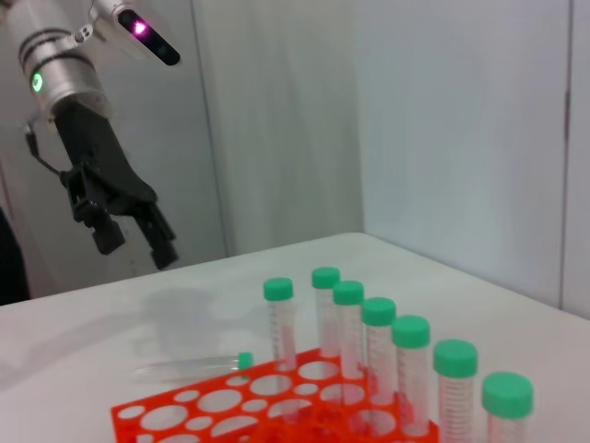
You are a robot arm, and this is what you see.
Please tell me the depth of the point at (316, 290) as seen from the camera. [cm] That's 39.8 cm.
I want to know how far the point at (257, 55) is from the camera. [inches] I'd say 62.9 in.
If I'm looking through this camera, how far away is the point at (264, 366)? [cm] 40.5 cm from the camera.
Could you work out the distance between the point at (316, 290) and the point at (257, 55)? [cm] Straight line: 131.8 cm.
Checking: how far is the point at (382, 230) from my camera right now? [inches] The camera is 34.1 in from the point at (382, 230).
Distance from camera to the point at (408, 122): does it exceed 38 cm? yes
